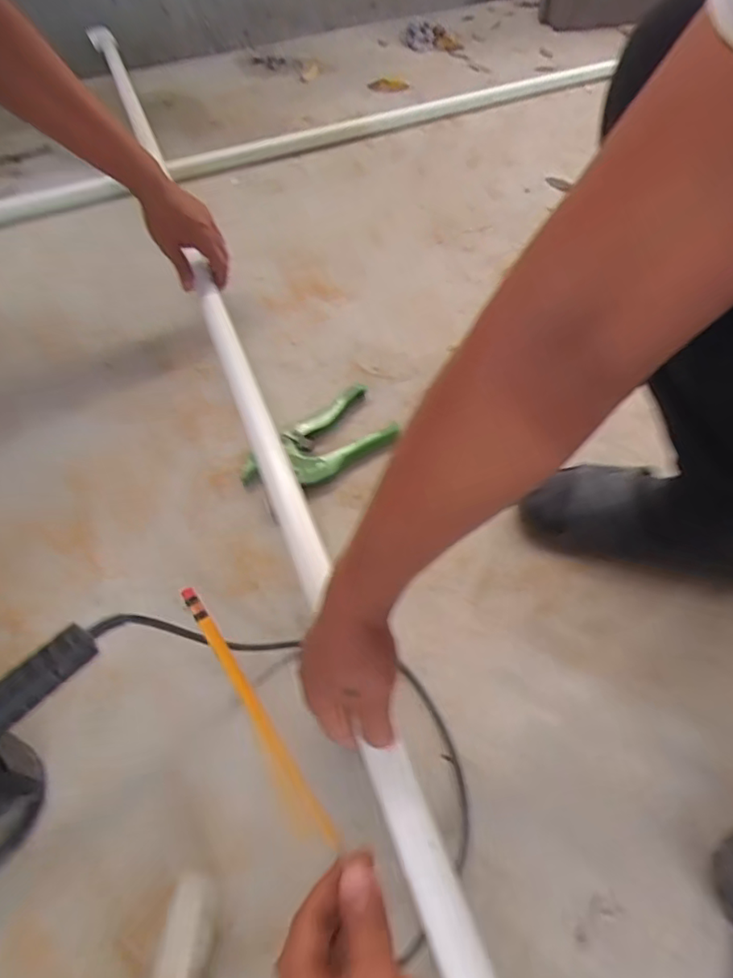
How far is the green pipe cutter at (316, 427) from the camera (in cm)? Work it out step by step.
Edge pixels: (241, 477), (367, 393)
Physical span across the line of sight ≈ 18.4 cm
Span in pixels = √((367 - 241)² + (477 - 393)²) = 151 px
Focal length ≈ 580 px
Depth = focal length · physical span / span in pixels = 580 · 18.4 / 151 = 70.7 cm
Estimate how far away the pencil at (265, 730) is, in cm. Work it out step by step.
Edge pixels: (182, 590), (336, 852)
Physical span across the line of sight ≈ 17.0 cm
Span in pixels = √((336 - 182)² + (852 - 590)²) = 304 px
Depth = focal length · physical span / span in pixels = 580 · 17.0 / 304 = 32.4 cm
